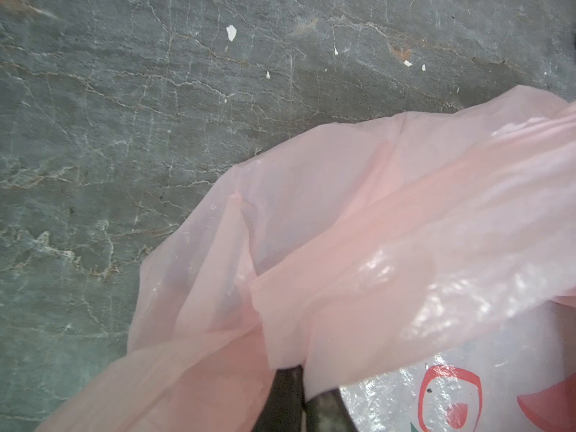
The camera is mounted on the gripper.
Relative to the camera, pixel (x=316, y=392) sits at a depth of 7 cm.
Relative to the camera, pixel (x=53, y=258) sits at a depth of 13 cm.
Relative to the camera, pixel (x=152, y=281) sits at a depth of 13 cm.
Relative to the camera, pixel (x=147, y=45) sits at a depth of 15 cm.
